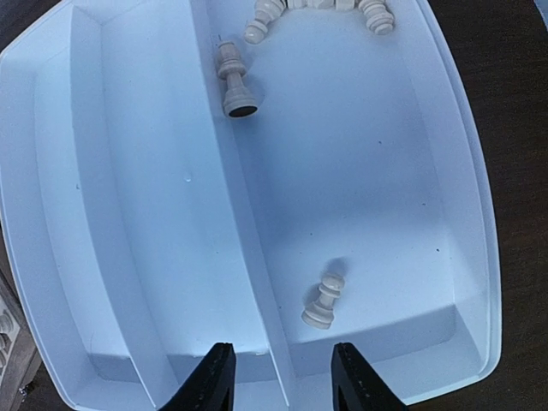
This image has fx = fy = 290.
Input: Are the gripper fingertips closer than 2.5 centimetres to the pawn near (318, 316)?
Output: Nope
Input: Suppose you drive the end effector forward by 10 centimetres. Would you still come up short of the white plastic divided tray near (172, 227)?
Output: Nope
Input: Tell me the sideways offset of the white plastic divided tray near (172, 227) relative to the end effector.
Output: Left by 6.1 centimetres
